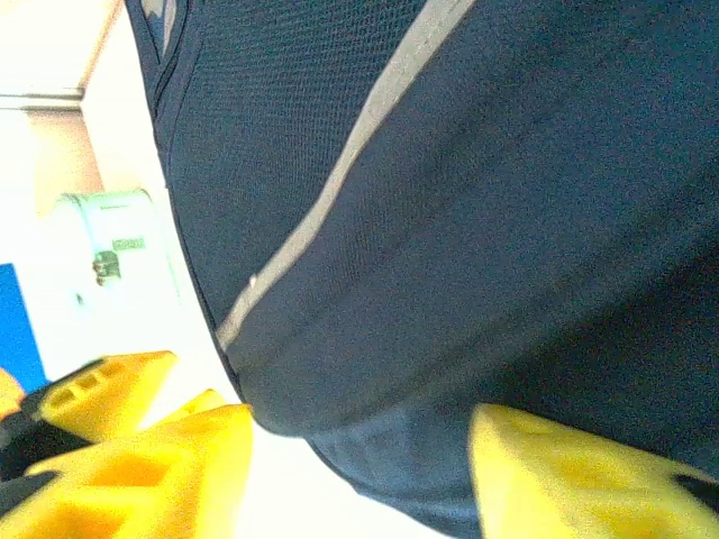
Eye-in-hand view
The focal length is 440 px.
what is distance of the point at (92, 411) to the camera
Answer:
215 mm
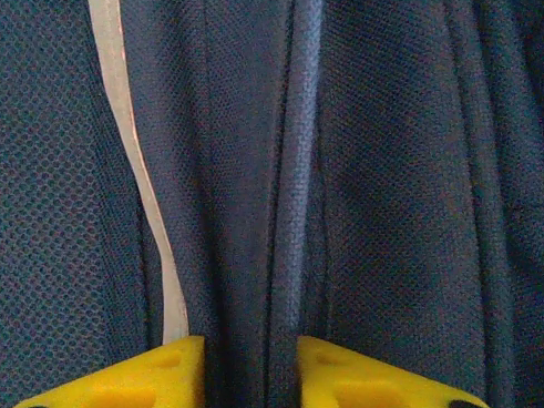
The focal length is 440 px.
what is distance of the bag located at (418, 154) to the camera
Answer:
95 mm
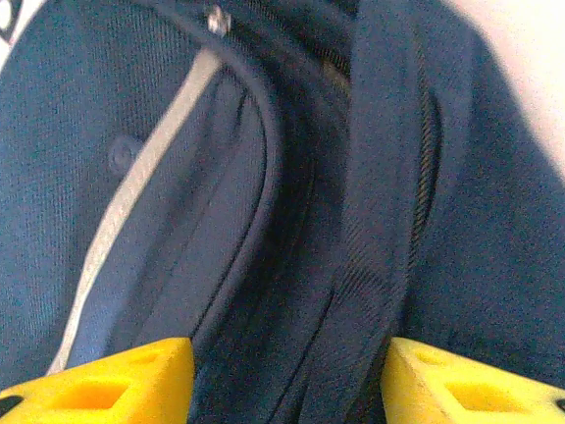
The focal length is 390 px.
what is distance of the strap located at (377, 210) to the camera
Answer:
86 mm
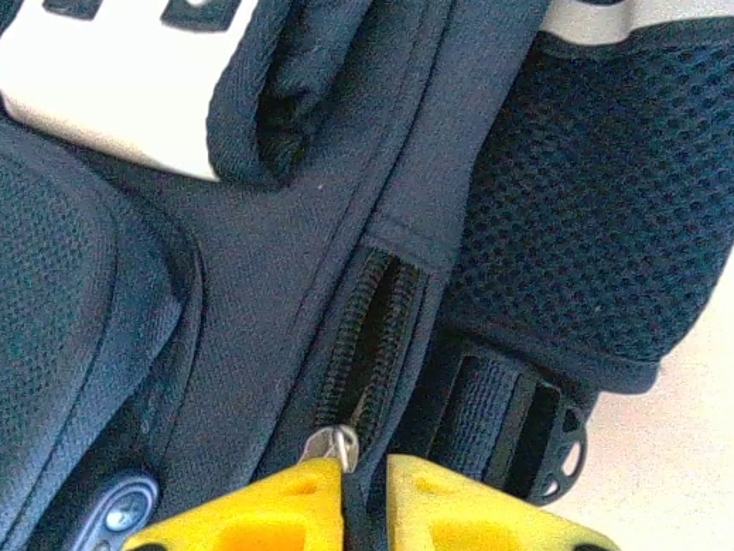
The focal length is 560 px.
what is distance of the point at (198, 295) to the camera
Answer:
117 mm
